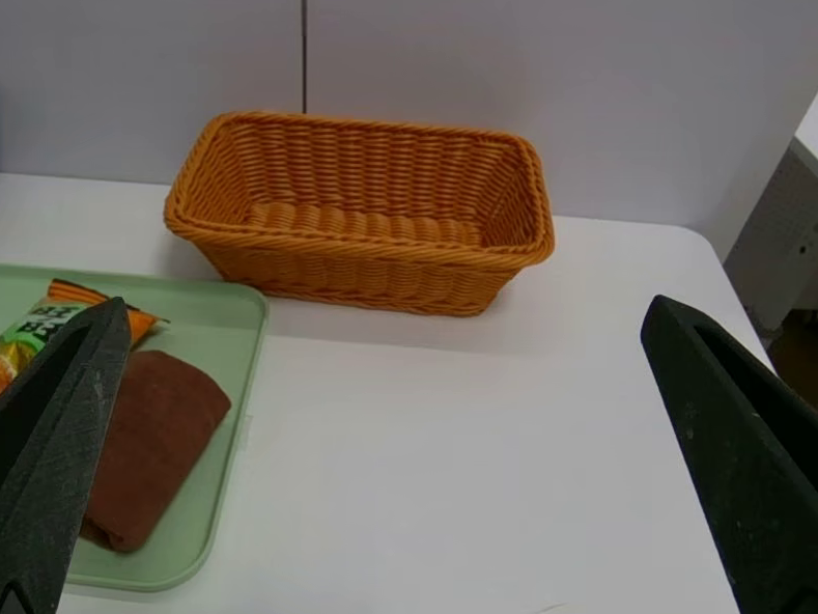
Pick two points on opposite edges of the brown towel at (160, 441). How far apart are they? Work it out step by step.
Actual size: about 12.1 cm
Edge pixels: (127, 551), (185, 362)
Size in pixels = sqrt((185 - 127)^2 + (551 - 362)^2) = 198 px
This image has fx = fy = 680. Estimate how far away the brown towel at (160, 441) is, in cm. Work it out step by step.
Distance from the camera = focal length * actual size / size in pixels = 680 * 12.1 / 198 = 41.6 cm
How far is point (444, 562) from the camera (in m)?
0.40
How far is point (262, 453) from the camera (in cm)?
46.0
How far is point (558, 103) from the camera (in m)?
0.59
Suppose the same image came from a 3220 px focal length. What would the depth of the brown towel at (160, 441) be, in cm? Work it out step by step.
Distance from the camera = focal length * actual size / size in pixels = 3220 * 12.1 / 198 = 196.8 cm
